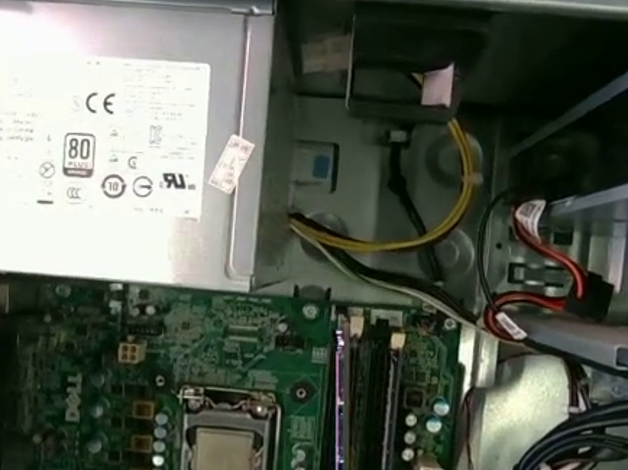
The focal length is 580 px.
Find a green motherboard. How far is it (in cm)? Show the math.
Pixel: (172, 407)
Edge pixels: (19, 434), (323, 452)
Size in the image = sqrt((323 - 19)^2 + (452 - 434)^2) = 305 px
Actual size ≈ 16.4 cm
Distance from the camera = focal length * actual size / size in the image = 580 * 16.4 / 305 = 31.2 cm
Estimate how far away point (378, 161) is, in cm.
30.7
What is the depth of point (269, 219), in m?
0.19
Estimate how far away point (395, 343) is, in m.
0.28
